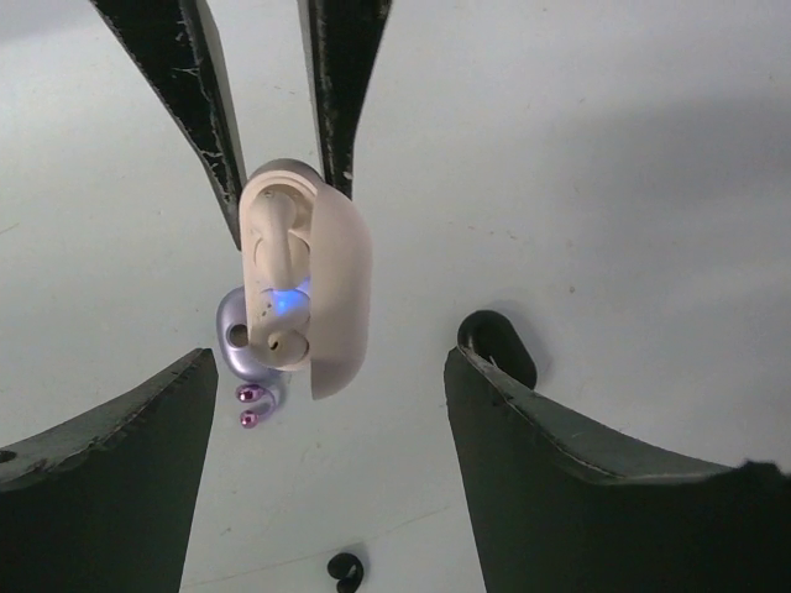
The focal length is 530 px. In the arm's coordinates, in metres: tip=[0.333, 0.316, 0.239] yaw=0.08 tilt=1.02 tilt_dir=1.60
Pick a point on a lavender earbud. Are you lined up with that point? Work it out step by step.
Lavender earbud: at (252, 392)
Going straight down, the gripper lands at: (330, 359)
Error right in the picture ≈ -0.035 m
Error up in the picture ≈ -0.017 m
Picture right, in the arm's axes = (cos(yaw), sin(yaw)) = (cos(0.08), sin(0.08)) = (0.997, 0.080)
Picture up, in the arm's axes = (-sin(yaw), cos(yaw)) = (-0.080, 0.997)
Move = error right × picture right + error up × picture up = -0.035 × (0.997, 0.080) + (-0.017) × (-0.080, 0.997) = (-0.034, -0.020) m
Goal = tip + move = (0.333, 0.316) + (-0.034, -0.020) = (0.299, 0.296) m
Distance to move = √((-0.034)² + (-0.020)²) = 0.039 m
Lined up (within 0.02 m)? 0.039 ≥ 0.02, so no
